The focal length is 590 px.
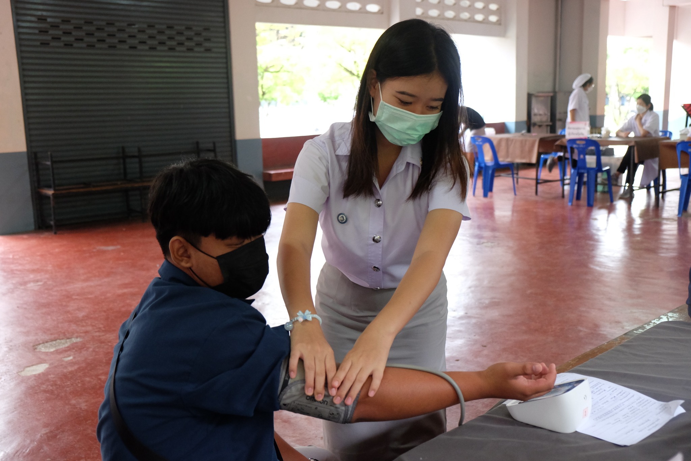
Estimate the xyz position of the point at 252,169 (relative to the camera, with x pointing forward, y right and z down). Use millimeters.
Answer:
(7383, -1173, -771)

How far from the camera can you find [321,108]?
52.0 ft

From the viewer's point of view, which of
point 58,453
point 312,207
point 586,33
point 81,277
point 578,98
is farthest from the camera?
point 586,33

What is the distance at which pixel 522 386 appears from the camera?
1038 millimetres

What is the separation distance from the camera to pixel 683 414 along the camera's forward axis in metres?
1.06

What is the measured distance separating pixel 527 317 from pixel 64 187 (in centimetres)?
475

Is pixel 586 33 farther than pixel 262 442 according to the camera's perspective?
Yes

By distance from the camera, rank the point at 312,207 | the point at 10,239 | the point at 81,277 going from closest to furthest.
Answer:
the point at 312,207 → the point at 81,277 → the point at 10,239

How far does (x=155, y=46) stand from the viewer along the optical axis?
645 cm

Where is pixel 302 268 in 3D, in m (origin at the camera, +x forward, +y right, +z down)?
(1.20, -0.09, 0.08)

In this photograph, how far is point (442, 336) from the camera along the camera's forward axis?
4.59 ft

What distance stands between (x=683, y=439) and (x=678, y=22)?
15637 mm

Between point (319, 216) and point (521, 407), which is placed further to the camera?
point (319, 216)

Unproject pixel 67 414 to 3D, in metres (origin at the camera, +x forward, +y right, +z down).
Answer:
(2.28, -1.09, 0.72)

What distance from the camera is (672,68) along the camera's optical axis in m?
14.2

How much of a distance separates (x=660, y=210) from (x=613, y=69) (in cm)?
1522

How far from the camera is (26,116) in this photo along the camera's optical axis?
575 centimetres

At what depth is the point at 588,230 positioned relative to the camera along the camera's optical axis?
208 inches

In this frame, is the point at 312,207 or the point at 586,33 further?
the point at 586,33

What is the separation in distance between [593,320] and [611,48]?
1946cm

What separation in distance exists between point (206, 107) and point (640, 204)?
5.11 m

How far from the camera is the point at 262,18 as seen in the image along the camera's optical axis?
7.20 metres

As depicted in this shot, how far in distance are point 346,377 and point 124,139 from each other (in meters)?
6.07
